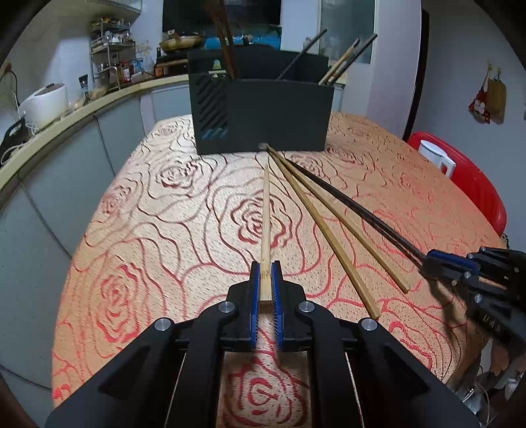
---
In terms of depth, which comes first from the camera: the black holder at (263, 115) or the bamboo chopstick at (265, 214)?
bamboo chopstick
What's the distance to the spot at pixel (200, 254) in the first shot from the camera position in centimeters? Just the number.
16.1
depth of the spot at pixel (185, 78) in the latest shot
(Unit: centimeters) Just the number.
83.7
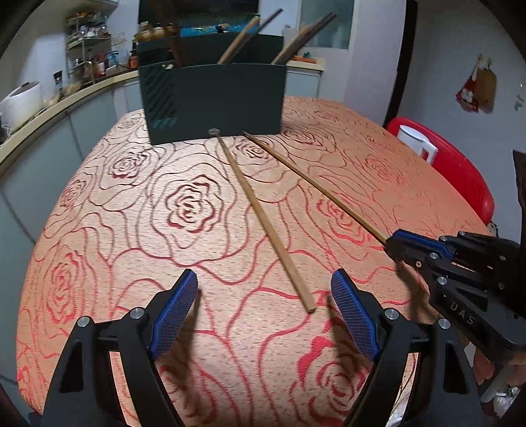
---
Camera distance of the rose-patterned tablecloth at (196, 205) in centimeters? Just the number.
18.2
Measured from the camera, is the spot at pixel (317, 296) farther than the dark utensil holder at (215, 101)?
no
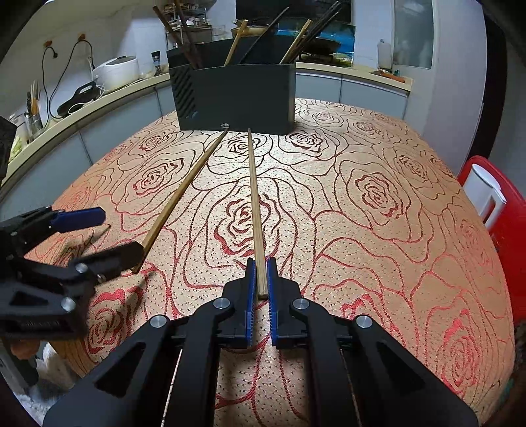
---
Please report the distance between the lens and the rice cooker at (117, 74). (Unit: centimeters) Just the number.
67.5
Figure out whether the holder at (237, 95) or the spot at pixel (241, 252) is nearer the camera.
spot at pixel (241, 252)
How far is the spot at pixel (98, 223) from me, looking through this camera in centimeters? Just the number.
15.0
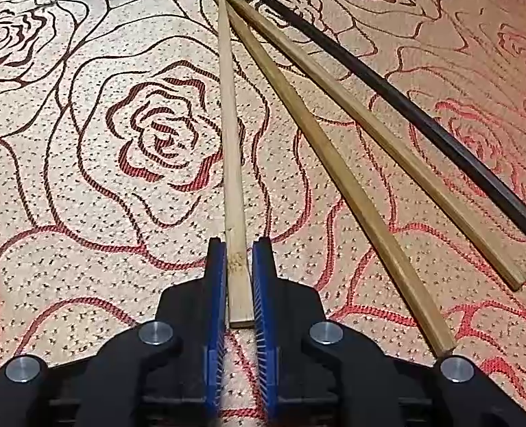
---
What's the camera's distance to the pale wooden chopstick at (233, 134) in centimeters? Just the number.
17.0
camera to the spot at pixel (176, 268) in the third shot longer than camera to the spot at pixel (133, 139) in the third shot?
no
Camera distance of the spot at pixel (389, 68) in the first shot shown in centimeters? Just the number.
64.6
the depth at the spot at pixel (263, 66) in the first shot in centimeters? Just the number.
24.2
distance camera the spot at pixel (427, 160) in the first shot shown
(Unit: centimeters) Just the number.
36.2
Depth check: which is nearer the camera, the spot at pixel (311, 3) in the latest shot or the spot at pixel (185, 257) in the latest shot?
spot at pixel (185, 257) in the latest shot
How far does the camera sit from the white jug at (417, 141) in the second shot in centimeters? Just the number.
56.0
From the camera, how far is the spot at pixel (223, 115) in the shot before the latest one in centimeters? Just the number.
30.0
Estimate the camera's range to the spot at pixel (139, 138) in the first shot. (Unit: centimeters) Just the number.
92.6
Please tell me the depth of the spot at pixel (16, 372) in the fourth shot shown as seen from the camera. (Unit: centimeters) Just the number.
6.5
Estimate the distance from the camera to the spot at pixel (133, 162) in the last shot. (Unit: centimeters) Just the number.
15.6
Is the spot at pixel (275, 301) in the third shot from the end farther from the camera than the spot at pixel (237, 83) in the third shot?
no
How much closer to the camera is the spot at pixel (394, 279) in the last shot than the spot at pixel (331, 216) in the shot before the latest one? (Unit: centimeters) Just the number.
3.3
